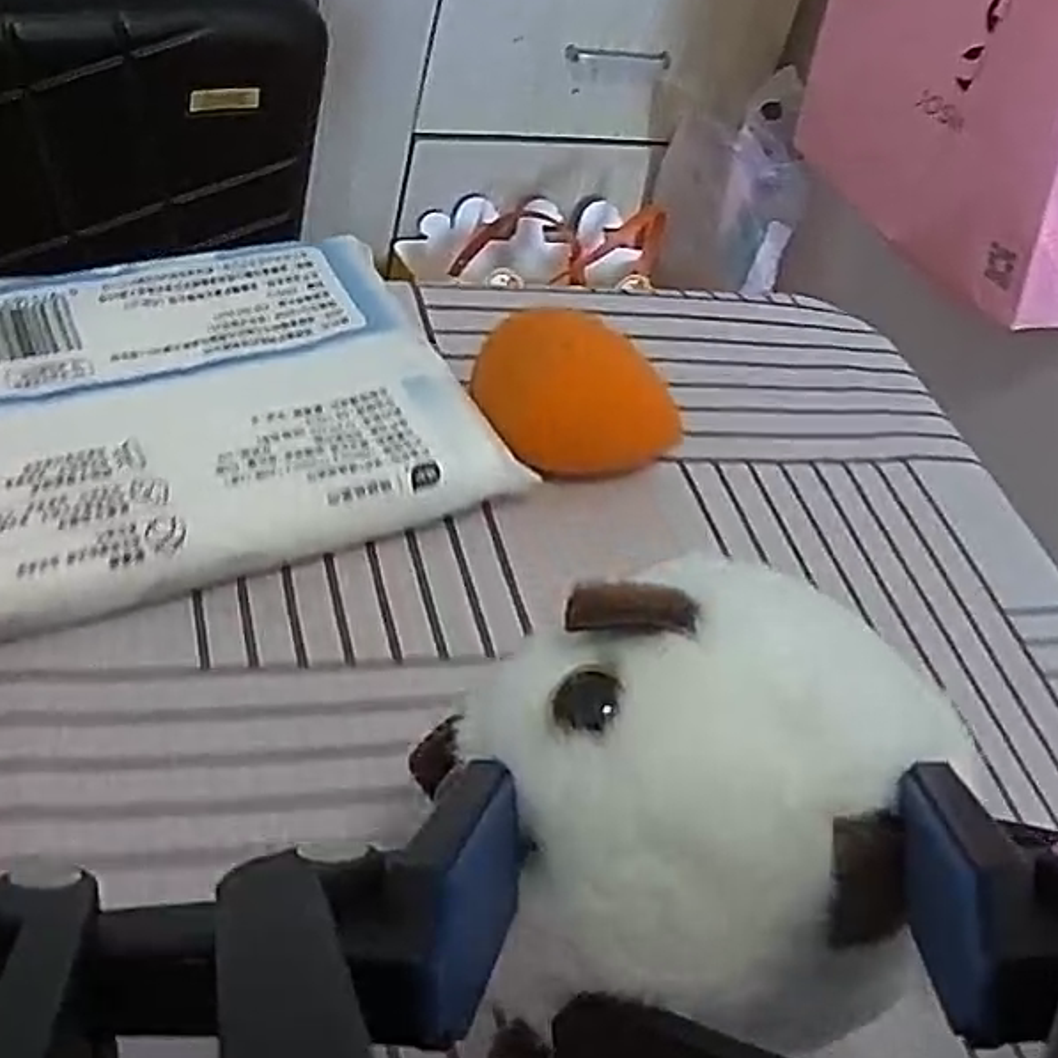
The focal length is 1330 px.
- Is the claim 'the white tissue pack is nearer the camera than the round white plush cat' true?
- no
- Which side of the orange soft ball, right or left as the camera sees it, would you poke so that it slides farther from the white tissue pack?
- left
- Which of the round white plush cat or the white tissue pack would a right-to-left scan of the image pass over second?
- the white tissue pack
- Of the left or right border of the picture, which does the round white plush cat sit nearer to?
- right
